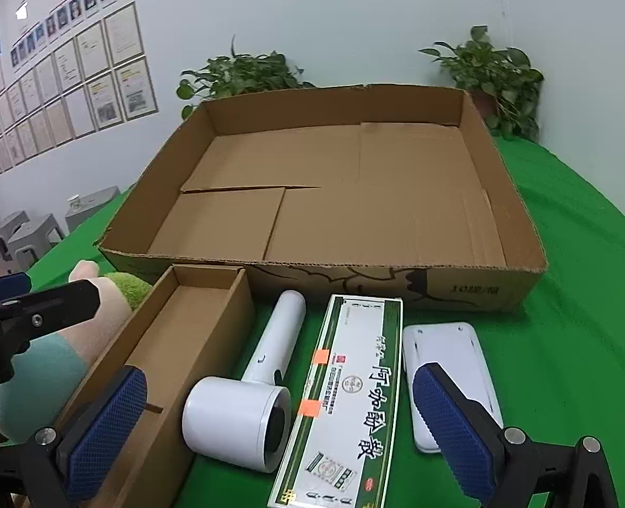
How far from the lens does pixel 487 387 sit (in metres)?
0.19

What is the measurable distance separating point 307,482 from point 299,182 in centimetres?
38.1

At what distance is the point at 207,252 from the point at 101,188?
86.79 inches

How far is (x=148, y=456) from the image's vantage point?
0.14 m

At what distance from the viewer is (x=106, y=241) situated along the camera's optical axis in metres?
0.32

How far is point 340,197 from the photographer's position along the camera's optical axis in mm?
421

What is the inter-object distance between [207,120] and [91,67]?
180.5cm

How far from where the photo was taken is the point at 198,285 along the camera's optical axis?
298mm

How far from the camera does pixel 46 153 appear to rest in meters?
1.89

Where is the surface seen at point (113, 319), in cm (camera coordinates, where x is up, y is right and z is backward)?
(-5.4, -16.6, -22.7)

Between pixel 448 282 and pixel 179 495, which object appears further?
pixel 448 282

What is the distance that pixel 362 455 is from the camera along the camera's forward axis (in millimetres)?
153

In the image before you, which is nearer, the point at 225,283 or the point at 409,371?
the point at 409,371

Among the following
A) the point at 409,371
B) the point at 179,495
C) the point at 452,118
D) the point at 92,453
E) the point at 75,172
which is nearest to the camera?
the point at 92,453

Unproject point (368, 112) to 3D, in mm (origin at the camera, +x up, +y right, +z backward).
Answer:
(258, 107, -540)

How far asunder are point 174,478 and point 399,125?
1.930 feet

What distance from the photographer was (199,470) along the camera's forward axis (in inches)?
6.82

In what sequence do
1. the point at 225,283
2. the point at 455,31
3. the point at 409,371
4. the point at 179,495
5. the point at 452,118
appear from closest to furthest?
the point at 179,495, the point at 409,371, the point at 225,283, the point at 452,118, the point at 455,31

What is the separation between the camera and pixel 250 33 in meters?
1.27

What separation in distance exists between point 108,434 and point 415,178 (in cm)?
44.3

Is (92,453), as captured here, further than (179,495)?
No

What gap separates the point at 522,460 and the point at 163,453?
183mm

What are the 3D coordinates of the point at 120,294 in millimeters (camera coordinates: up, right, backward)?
(-35, -168, -244)
